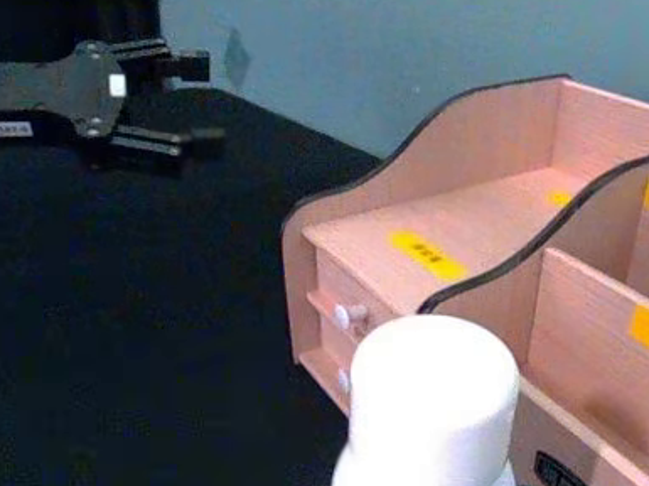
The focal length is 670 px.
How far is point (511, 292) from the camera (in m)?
0.28
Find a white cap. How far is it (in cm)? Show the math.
Pixel: (435, 382)
Endpoints: (351, 407), (513, 412)
Size in the image = √((513 − 351)² + (412 − 407)²) = 162 px
Real size ≈ 3.1 cm
Depth = focal length × real size / size in the image = 670 × 3.1 / 162 = 12.8 cm
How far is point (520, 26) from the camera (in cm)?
48.5
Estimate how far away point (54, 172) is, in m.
0.62
